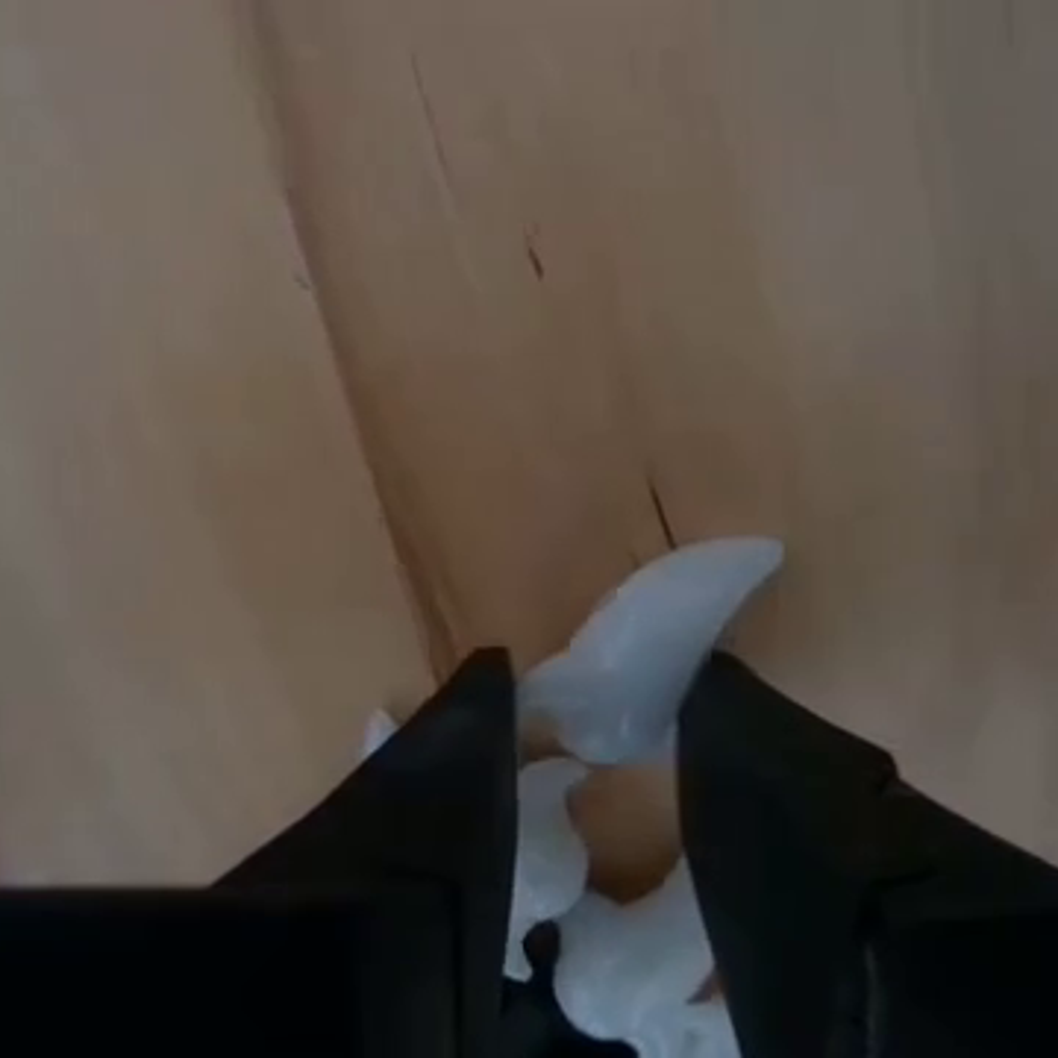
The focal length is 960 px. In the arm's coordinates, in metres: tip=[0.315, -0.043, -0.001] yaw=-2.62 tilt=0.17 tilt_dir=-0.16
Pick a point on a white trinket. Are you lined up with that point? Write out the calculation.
White trinket: pixel (645, 636)
Spot straight below the gripper: (618, 704)
Gap right in the picture ~ 0.003 m
Gap up in the picture ~ 0.009 m
Picture right, in the arm's axes = (cos(yaw), sin(yaw)) = (cos(-2.62), sin(-2.62)) = (-0.867, -0.498)
Picture up, in the arm's axes = (-sin(yaw), cos(yaw)) = (0.498, -0.867)
Move = gap right * picture right + gap up * picture up = 0.003 * (-0.867, -0.498) + 0.009 * (0.498, -0.867) = (0.002, -0.009) m
Target = tip + move = (0.315, -0.043) + (0.002, -0.009) = (0.317, -0.052) m
Length of the move = sqrt(0.002**2 + (-0.009)**2) = 0.009 m
Lined up (within 0.02 m)? 0.009 < 0.02, so yes
